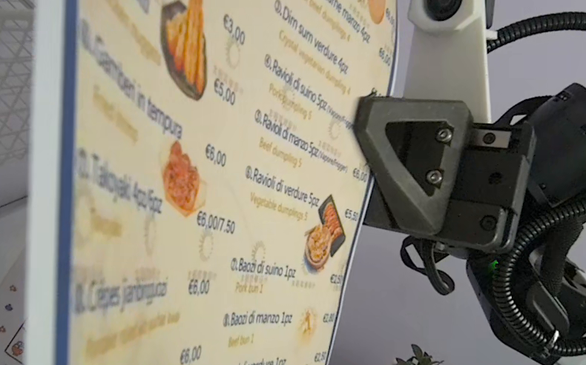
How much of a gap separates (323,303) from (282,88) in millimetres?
106

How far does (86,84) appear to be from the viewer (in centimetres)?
6.8

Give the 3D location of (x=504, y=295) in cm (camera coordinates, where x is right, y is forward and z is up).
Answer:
(13.5, 34.2, -7.0)

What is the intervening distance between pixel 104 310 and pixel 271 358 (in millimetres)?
121

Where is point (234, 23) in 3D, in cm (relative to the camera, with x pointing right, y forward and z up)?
(-1.6, 13.2, 3.9)

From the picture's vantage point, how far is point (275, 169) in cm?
16.8

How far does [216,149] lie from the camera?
130mm

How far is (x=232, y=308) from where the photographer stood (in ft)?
0.498

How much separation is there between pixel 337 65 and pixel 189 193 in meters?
0.105

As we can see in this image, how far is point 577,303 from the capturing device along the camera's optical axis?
1.177 ft

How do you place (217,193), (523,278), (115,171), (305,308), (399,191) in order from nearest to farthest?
(115,171) → (217,193) → (305,308) → (399,191) → (523,278)

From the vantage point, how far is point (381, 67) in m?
0.244

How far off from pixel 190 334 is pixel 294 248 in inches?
2.82

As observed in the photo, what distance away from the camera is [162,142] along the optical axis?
3.94 inches

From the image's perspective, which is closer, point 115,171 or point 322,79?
point 115,171

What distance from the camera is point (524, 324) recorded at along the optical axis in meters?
0.345

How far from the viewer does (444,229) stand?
27.2 centimetres

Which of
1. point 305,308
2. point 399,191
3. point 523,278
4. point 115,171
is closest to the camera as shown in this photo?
point 115,171

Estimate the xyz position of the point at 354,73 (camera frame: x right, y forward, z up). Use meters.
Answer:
(0.024, 0.218, 0.043)

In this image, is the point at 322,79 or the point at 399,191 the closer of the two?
the point at 322,79

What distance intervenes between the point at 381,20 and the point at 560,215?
18.5 centimetres

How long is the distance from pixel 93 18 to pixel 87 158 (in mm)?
18
